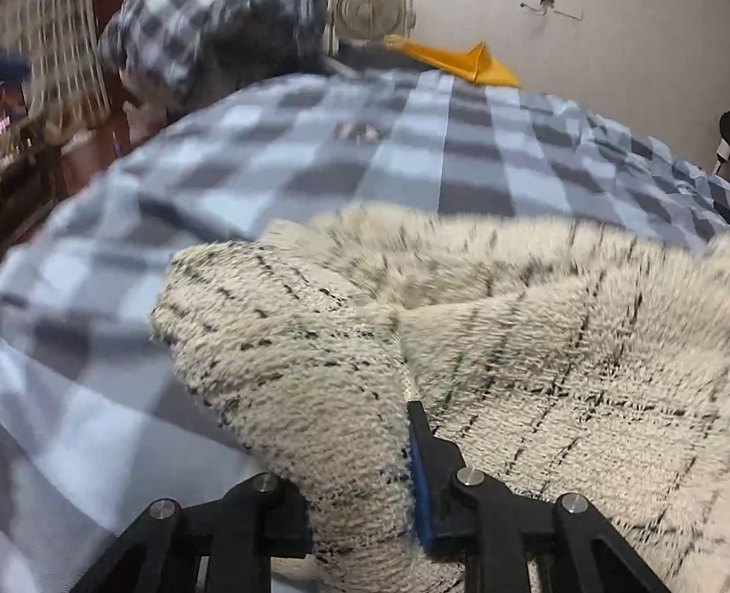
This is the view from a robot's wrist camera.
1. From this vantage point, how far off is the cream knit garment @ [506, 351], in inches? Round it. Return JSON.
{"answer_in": 5}
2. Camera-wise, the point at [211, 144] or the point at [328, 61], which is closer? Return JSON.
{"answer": "point at [211, 144]"}
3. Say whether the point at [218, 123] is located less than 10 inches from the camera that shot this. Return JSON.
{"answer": false}
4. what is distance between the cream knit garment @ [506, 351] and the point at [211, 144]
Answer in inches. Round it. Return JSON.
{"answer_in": 20}
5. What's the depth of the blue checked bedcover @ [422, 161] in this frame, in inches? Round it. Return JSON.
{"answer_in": 15}
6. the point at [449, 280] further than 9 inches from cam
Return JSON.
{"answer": false}
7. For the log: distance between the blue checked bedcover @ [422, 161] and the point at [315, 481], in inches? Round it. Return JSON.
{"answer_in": 15}
